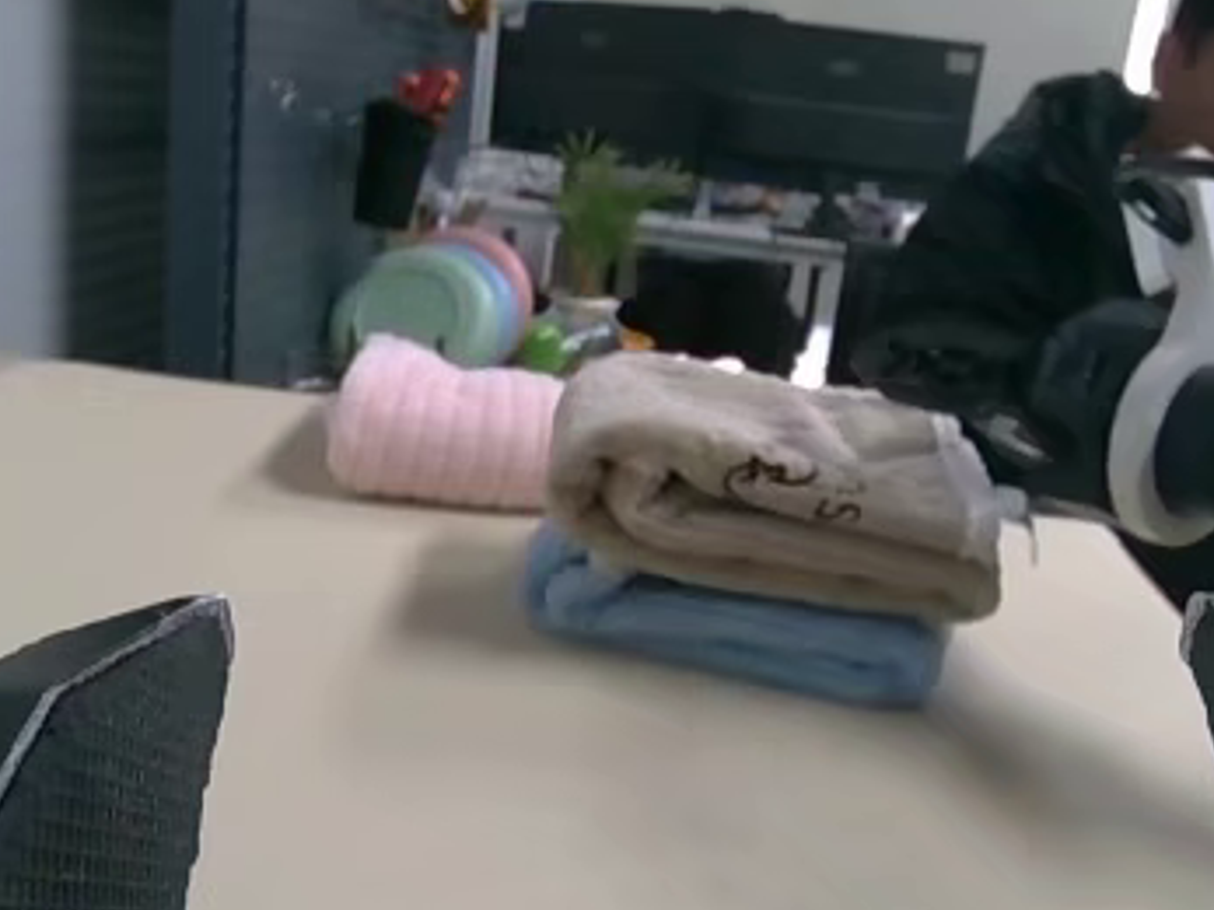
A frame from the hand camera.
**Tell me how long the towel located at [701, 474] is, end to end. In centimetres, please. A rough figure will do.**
14 cm

